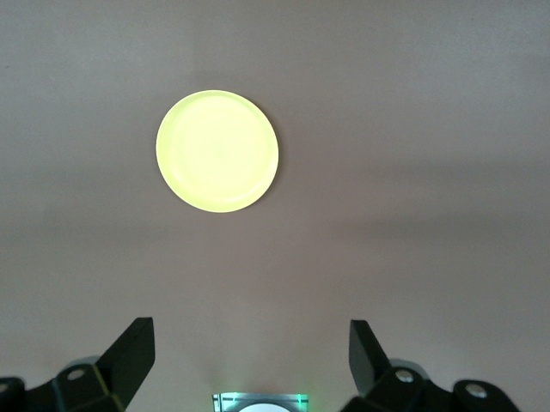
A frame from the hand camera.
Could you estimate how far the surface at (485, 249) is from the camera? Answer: about 55.3 cm
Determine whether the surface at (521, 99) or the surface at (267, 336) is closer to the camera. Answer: the surface at (521, 99)
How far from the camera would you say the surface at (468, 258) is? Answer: about 56.0 cm
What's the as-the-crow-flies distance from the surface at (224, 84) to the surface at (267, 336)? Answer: about 44.7 cm
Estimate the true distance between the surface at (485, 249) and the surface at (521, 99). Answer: about 24.0 cm
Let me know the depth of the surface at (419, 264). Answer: about 56.6 cm
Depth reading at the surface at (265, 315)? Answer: about 60.8 cm
